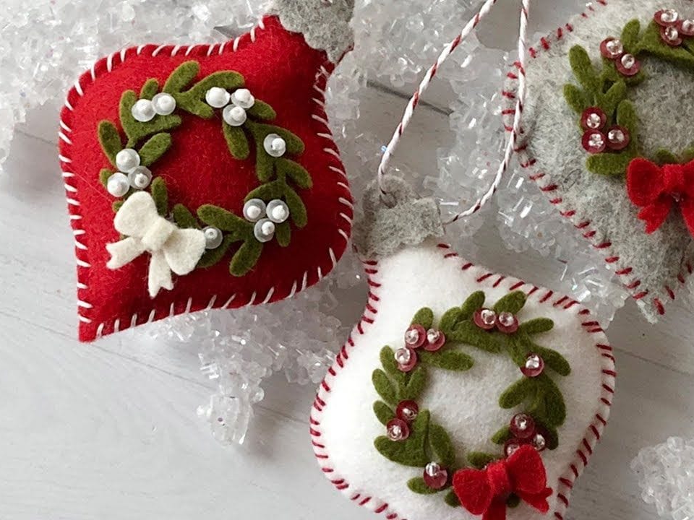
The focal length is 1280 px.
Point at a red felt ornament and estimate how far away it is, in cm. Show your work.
Pixel: (202, 174)
Endpoints: (79, 335), (343, 10)
Span in pixels = sqrt((343 - 79)^2 + (335 - 10)^2) = 419 px
Physical span ≈ 9.9 cm
Depth = focal length * physical span / span in pixels = 1280 * 9.9 / 419 = 30.2 cm
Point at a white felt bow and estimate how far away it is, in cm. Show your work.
Pixel: (155, 243)
Endpoints: (118, 212), (191, 271)
Span in pixels = sqrt((191 - 118)^2 + (271 - 212)^2) = 94 px
Physical span ≈ 2.1 cm
Depth = focal length * physical span / span in pixels = 1280 * 2.1 / 94 = 28.6 cm
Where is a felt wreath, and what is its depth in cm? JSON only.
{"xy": [622, 117], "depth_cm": 30.8}
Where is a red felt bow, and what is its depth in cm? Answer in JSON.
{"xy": [671, 191], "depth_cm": 30.7}
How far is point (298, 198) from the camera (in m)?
0.303
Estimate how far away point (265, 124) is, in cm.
30.4
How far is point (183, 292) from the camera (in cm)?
30.3
